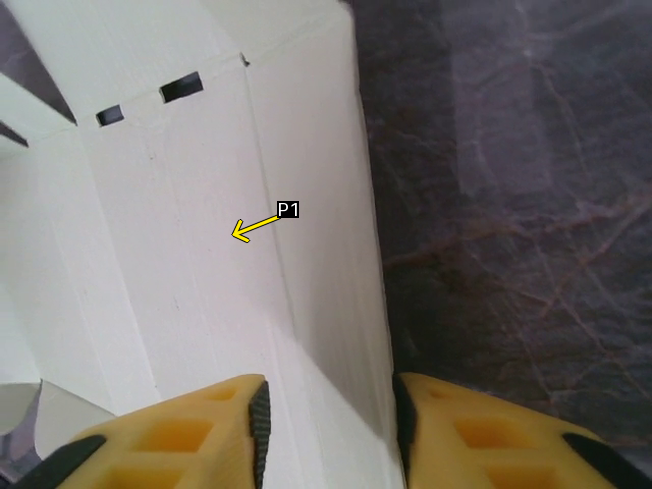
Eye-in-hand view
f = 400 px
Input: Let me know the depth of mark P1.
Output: 11.5 centimeters
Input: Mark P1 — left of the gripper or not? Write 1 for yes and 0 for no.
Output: 1
